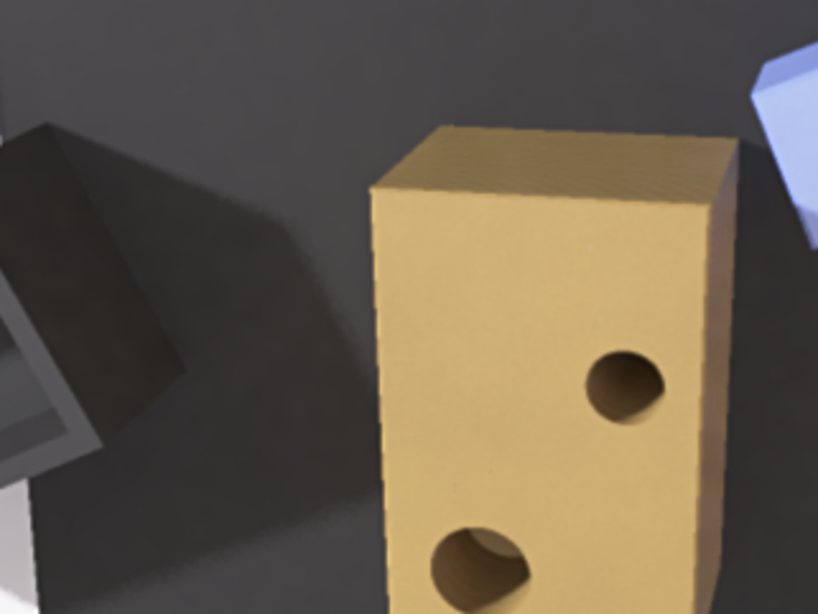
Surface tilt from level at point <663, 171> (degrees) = 90°
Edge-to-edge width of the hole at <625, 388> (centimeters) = 1.2 centimeters
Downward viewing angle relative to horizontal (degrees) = 64°
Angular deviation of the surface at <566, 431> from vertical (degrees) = 90°
